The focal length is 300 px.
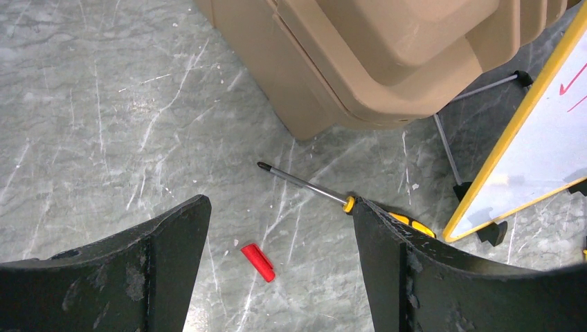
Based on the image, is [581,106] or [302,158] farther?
[302,158]

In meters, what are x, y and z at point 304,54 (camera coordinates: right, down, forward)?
(0.005, -0.053, 0.138)

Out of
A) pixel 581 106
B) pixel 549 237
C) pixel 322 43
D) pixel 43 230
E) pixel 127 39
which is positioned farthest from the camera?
pixel 549 237

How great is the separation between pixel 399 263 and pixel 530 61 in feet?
1.469

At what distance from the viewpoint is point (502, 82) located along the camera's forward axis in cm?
37.5

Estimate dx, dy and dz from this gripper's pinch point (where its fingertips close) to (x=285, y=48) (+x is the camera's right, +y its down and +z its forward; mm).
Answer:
(2, -77, 0)

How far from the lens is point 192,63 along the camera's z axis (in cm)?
30.1

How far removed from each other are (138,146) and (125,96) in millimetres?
50

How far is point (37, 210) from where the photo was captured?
0.261m

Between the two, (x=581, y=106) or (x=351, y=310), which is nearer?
(x=581, y=106)

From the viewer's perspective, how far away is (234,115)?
0.304m

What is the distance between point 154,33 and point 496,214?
1.306 ft

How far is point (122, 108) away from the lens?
28.4 centimetres

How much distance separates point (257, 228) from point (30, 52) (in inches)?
10.52

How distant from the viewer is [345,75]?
0.126 m

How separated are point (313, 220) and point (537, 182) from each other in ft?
0.740

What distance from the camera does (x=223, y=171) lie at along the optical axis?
11.67 inches

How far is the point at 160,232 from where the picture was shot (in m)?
0.094

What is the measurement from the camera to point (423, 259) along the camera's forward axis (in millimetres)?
73

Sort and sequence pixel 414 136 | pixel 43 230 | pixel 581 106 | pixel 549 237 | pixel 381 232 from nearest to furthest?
pixel 381 232
pixel 581 106
pixel 43 230
pixel 414 136
pixel 549 237

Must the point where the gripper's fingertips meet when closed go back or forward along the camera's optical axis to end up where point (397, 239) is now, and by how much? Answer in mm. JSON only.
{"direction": "back", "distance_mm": 59}

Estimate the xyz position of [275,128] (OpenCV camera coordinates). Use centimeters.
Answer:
(-1.8, -4.1, 31.1)

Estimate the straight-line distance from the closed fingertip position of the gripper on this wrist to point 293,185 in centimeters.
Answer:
16.0

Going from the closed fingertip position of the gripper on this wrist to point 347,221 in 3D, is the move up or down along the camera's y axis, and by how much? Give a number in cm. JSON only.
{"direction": "down", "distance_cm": 4.0}

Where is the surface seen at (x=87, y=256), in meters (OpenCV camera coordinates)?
(-0.051, 0.022, 0.073)

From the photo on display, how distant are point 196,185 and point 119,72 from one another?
132 mm

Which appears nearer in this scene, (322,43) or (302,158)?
(322,43)
